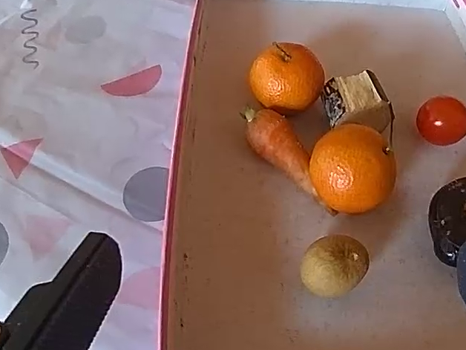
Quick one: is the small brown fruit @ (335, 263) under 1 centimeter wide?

No

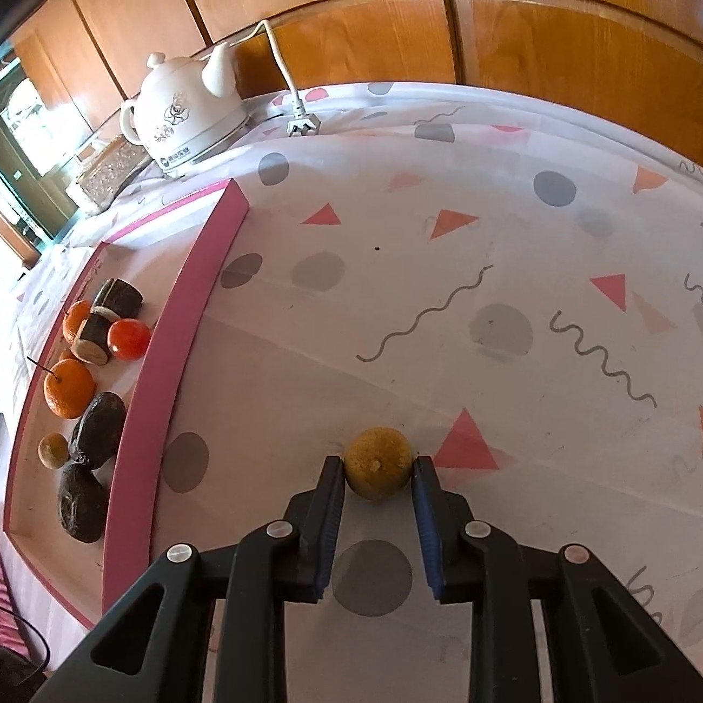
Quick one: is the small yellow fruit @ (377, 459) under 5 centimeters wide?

Yes

